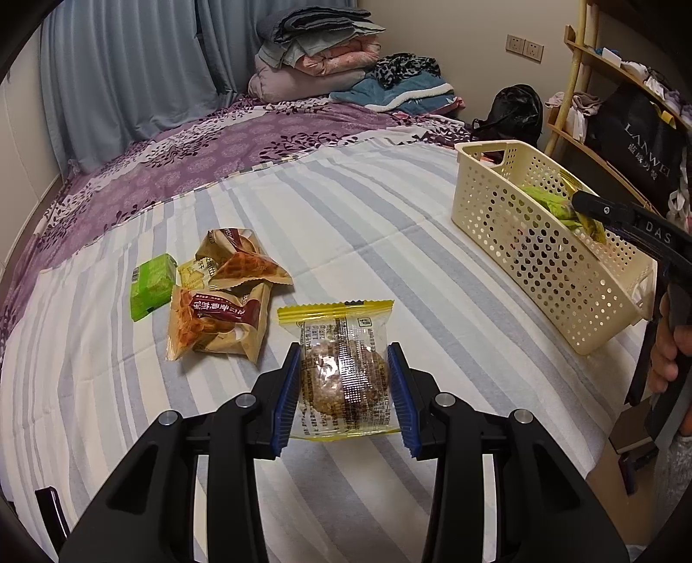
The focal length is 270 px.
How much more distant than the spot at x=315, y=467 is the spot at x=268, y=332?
~7.6 centimetres.
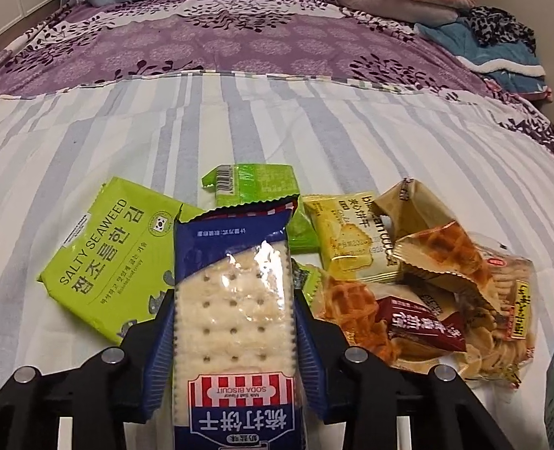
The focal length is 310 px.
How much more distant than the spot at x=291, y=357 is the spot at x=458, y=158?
~21.1 centimetres.
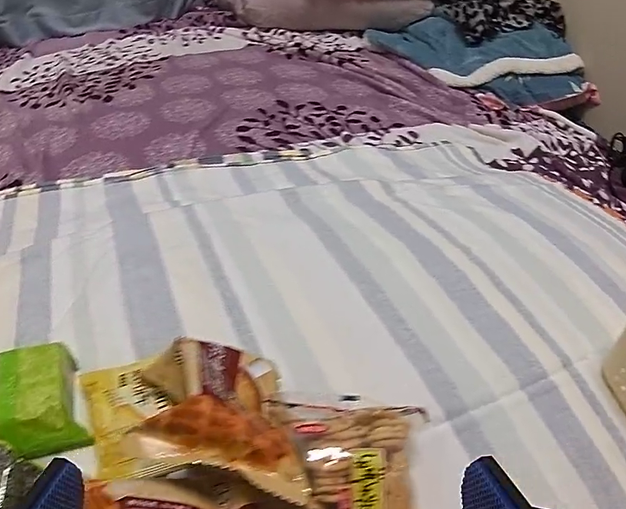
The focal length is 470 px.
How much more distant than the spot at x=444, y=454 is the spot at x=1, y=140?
~39.5 centimetres.
